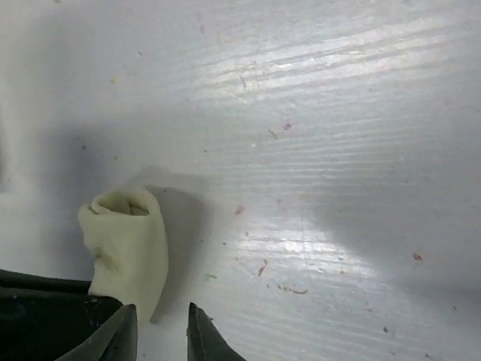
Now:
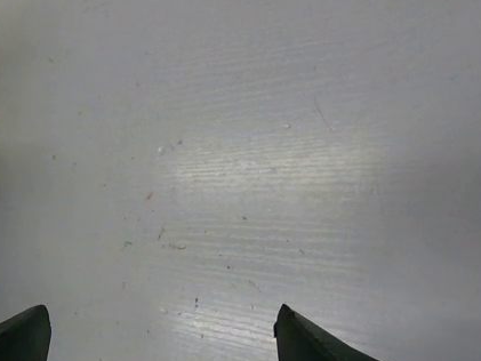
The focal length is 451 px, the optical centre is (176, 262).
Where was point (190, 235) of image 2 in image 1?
[313, 275]
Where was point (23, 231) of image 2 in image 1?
[59, 246]
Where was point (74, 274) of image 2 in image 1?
hidden
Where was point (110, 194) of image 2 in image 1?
[174, 205]
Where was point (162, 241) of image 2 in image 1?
[266, 279]
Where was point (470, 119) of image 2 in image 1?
out of view
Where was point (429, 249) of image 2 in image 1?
out of view
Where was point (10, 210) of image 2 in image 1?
[39, 218]
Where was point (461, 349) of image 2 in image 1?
out of view
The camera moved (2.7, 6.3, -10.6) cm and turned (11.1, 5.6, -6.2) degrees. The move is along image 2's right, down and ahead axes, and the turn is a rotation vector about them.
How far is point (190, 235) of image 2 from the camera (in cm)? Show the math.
Match in image 1: (313, 275)
Lens distortion: small
With the camera's turn undone = (313, 275) rotated by (-11.1, -5.6, 6.2) degrees = (262, 375)
Parallax in y = 375 − 235 = 140 px
Pixels from centre = 375 − 262 = 113 px
Depth = (focal length × move down − pixels from centre × move ahead) ÷ parallax = (451 × 6.3 − 113 × (-10.6)) ÷ 140 = (2841.3 − (-1197.8)) ÷ 140 = 4039.1 ÷ 140 = 28.9 cm
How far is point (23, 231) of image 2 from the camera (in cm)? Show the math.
Match in image 1: (59, 246)
Lens distortion: small
With the camera's turn undone = (59, 246) rotated by (-11.1, -5.6, 6.2) degrees = (7, 319)
Parallax in y = 319 − 231 = 88 px
Pixels from centre = 319 − 262 = 57 px
Depth = (focal length × move down − pixels from centre × move ahead) ÷ parallax = (451 × 6.3 − 57 × (-10.6)) ÷ 88 = (2841.3 − (-604.2)) ÷ 88 = 3445.5 ÷ 88 = 39.2 cm
